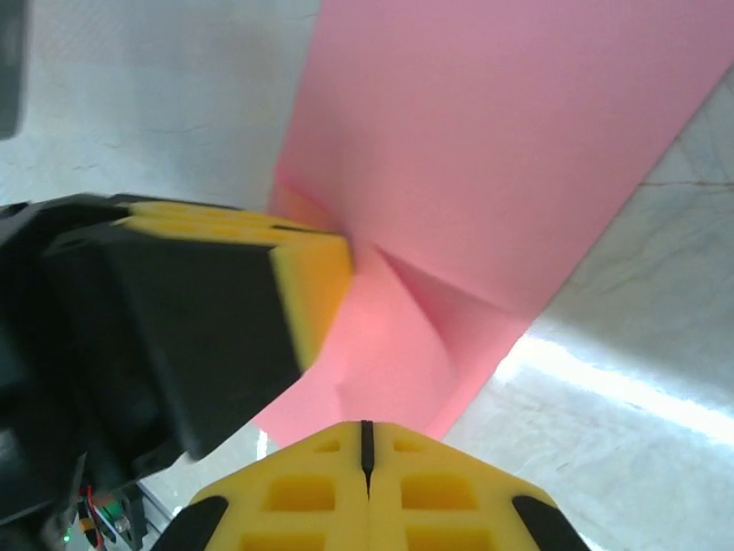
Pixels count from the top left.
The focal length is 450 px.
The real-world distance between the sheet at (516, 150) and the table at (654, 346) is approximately 5.3cm.
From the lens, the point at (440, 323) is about 13.1cm away.
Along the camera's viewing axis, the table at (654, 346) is 9.9cm out.
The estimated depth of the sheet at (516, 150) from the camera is 10.5cm.
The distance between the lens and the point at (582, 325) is 10.7cm.
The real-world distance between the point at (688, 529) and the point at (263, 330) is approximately 11.2cm.
